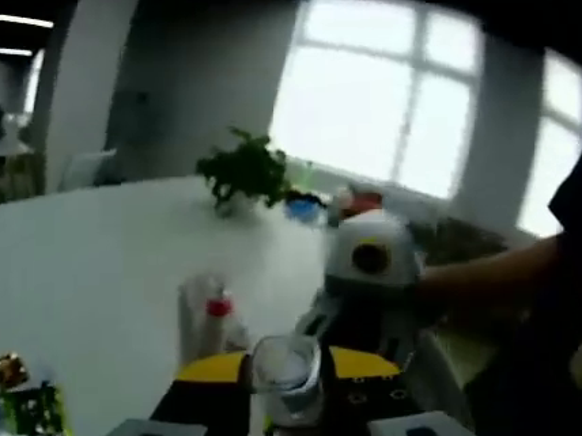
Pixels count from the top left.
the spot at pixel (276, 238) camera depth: 1041 mm.
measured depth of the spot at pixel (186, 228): 922 mm.
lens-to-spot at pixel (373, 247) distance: 200 mm.
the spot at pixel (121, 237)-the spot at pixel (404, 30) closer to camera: The spot at pixel (121, 237).
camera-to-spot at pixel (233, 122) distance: 2774 mm.
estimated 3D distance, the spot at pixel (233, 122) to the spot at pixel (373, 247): 2828 mm.
